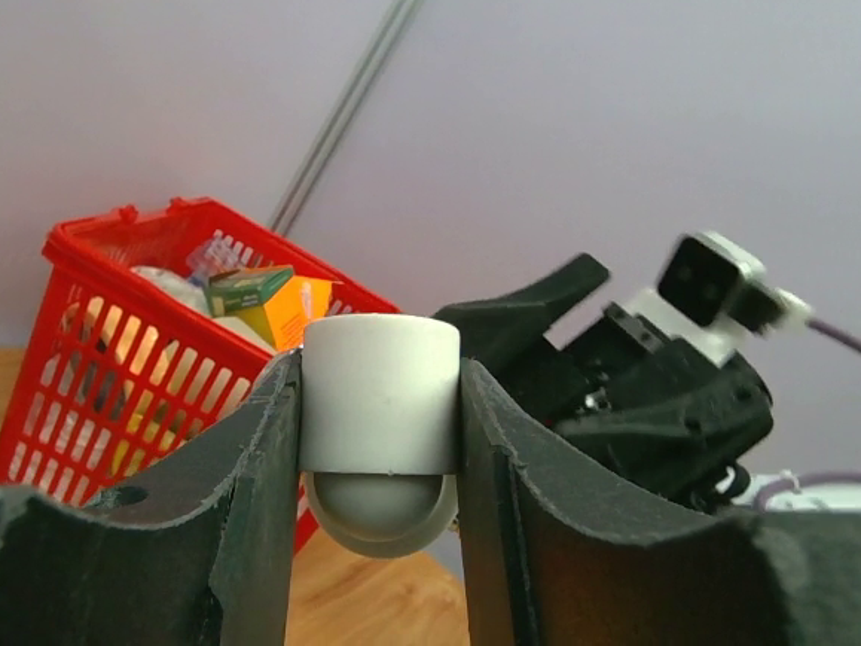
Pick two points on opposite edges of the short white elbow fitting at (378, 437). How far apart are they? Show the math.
True size ≈ 5.2 cm
Opposite edges: (375, 557), (382, 315)
Apparent size = √((382 − 375)² + (557 − 315)²) = 242 px
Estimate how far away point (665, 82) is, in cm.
84.0
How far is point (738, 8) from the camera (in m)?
0.81
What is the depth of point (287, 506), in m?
0.11
